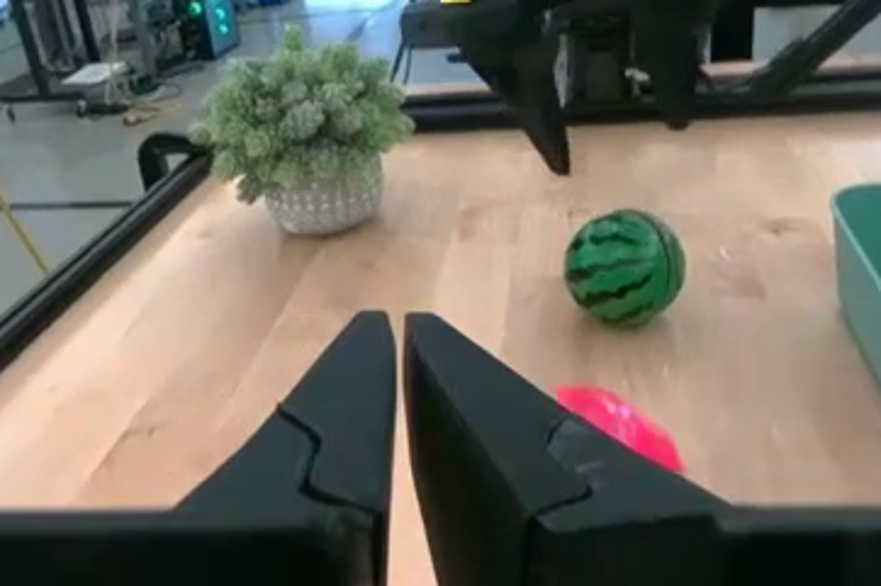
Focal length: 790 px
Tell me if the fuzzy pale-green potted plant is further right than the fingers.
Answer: No
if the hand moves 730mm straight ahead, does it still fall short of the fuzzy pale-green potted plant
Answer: No
